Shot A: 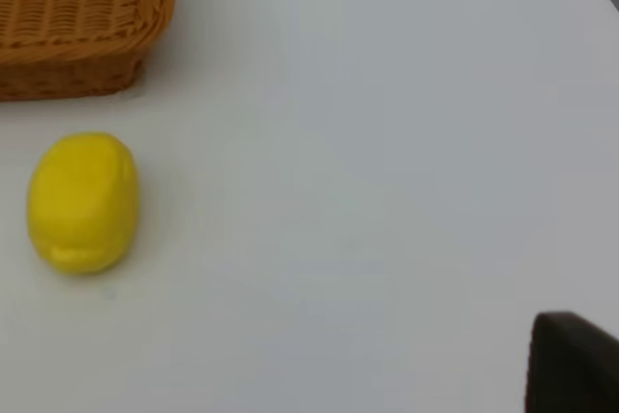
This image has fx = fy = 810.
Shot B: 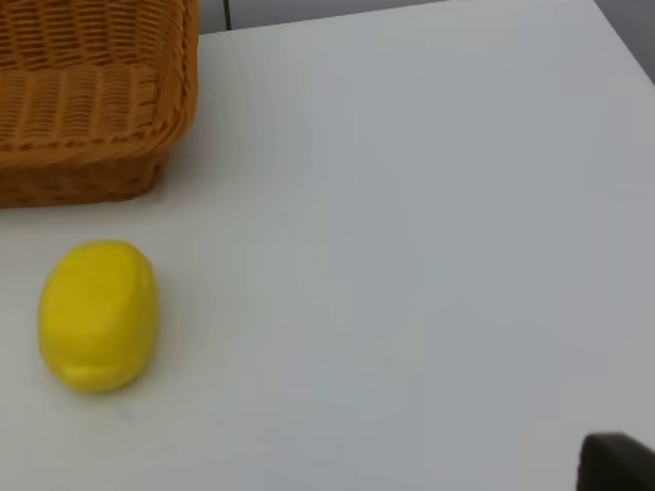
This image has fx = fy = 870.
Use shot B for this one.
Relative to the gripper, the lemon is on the left.
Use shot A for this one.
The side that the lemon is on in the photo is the left.
